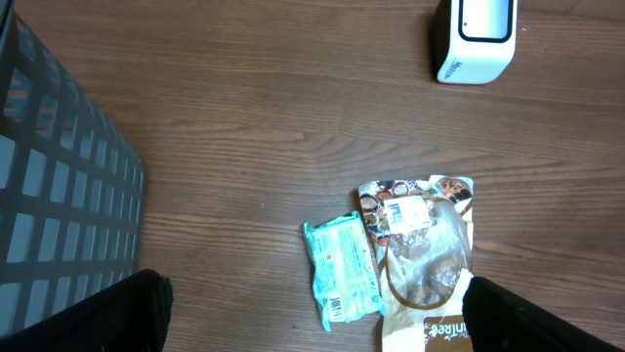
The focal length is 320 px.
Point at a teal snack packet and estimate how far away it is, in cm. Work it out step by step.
Location: (346, 291)
Edges: (329, 222), (354, 320)
Span in the image = √((354 − 329)² + (320 − 222)²) = 101 px
Physical span ≈ 11.3 cm
Depth = focal length × physical span ÷ span in the image = 320 × 11.3 ÷ 101 = 35.8 cm
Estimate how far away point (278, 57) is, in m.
0.451
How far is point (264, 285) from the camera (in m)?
0.376
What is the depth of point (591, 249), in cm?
41.8
